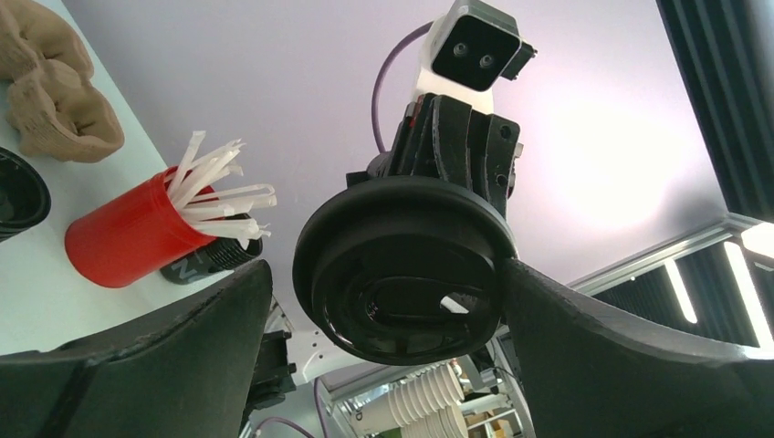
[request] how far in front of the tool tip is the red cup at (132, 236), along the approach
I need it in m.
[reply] about 0.200 m
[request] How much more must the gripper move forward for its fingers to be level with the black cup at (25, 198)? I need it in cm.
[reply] about 18.3 cm
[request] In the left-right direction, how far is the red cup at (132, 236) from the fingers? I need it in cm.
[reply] left: 30.4 cm
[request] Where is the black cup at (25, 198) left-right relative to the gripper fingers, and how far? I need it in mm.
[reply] left: 360 mm
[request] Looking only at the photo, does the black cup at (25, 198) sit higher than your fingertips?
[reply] yes
